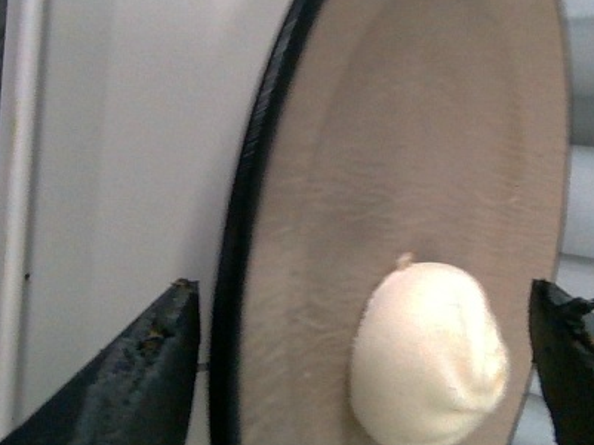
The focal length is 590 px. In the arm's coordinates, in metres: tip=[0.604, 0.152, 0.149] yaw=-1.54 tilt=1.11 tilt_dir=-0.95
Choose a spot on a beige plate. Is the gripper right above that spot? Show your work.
Beige plate: at (425, 113)
Going straight down, the gripper lands at: (124, 264)
Offset right in the image ≈ 0.095 m
Offset up in the image ≈ 0.039 m
Image right, in the arm's axes = (cos(yaw), sin(yaw)) = (cos(-1.54), sin(-1.54)) = (0.031, -1.000)
Image up, in the arm's axes = (-sin(yaw), cos(yaw)) = (1.000, 0.031)
Move = offset right * image right + offset up * image up = 0.095 * (0.031, -1.000) + 0.039 * (1.000, 0.031) = (0.042, -0.094) m
Target = tip + move = (0.604, 0.152) + (0.042, -0.094) = (0.646, 0.058) m
Length of the move = sqrt(0.042^2 + (-0.094)^2) = 0.103 m
Lined up (within 0.02 m)? 0.103 >= 0.02, so no
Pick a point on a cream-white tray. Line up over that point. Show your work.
Cream-white tray: at (116, 98)
Going straight down, the gripper lands at: (124, 264)
Offset right in the image ≈ -0.005 m
Offset up in the image ≈ 0.035 m
Image right, in the arm's axes = (cos(yaw), sin(yaw)) = (cos(-1.54), sin(-1.54)) = (0.031, -1.000)
Image up, in the arm's axes = (-sin(yaw), cos(yaw)) = (1.000, 0.031)
Move = offset right * image right + offset up * image up = -0.005 * (0.031, -1.000) + 0.035 * (1.000, 0.031) = (0.035, 0.006) m
Target = tip + move = (0.604, 0.152) + (0.035, 0.006) = (0.639, 0.158) m
Length of the move = sqrt(0.035^2 + 0.006^2) = 0.036 m
Lined up before moving (within 0.02 m)? 0.036 >= 0.02, so no
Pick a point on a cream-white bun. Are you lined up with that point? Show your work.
Cream-white bun: at (428, 359)
Going straight down, the gripper lands at: (124, 264)
Offset right in the image ≈ 0.064 m
Offset up in the image ≈ -0.031 m
Image right, in the arm's axes = (cos(yaw), sin(yaw)) = (cos(-1.54), sin(-1.54)) = (0.031, -1.000)
Image up, in the arm's axes = (-sin(yaw), cos(yaw)) = (1.000, 0.031)
Move = offset right * image right + offset up * image up = 0.064 * (0.031, -1.000) + (-0.031) * (1.000, 0.031) = (-0.029, -0.065) m
Target = tip + move = (0.604, 0.152) + (-0.029, -0.065) = (0.575, 0.087) m
Length of the move = sqrt((-0.029)^2 + (-0.065)^2) = 0.071 m
Lined up (within 0.02 m)? 0.071 >= 0.02, so no
